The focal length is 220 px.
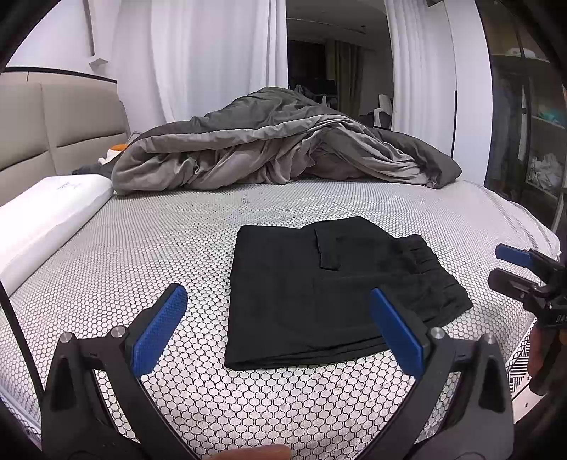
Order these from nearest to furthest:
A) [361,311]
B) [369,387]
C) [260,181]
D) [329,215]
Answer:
1. [369,387]
2. [361,311]
3. [329,215]
4. [260,181]

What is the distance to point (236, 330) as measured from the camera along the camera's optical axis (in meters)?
0.251

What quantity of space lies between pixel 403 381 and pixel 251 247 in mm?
332

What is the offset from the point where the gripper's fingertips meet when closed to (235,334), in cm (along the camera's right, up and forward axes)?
(-5.2, -9.9, 11.5)

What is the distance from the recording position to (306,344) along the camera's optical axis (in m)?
0.234

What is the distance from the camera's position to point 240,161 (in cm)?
71.6

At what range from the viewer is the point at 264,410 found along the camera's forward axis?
171 millimetres

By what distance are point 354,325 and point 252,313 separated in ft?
0.446

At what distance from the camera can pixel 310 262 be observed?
36.5 cm

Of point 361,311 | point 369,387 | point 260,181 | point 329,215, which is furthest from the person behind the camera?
point 260,181

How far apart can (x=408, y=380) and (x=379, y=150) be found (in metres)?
0.852

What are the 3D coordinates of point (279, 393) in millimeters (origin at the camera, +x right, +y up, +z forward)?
(2, -185, 191)

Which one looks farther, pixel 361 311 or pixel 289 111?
pixel 289 111

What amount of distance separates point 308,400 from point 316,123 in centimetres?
79.0

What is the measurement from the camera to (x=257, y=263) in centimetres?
36.2

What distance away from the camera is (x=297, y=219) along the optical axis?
0.596m

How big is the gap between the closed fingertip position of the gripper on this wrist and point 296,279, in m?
0.206

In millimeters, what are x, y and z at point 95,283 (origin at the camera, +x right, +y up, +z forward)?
(-373, -117, 323)

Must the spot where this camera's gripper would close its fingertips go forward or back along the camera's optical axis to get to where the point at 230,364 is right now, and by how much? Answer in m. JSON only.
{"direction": "forward", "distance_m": 0.085}

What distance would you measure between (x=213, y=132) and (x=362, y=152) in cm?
55.0

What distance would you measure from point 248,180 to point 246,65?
1.870 metres

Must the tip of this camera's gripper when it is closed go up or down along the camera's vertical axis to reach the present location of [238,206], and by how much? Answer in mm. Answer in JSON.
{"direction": "up", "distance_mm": 95}

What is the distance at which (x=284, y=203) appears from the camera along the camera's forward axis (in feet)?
2.249

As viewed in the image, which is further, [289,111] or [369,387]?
[289,111]

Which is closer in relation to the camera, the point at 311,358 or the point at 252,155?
the point at 311,358

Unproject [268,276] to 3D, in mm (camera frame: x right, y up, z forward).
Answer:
(-15, -78, 336)

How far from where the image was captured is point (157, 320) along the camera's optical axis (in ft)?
0.256
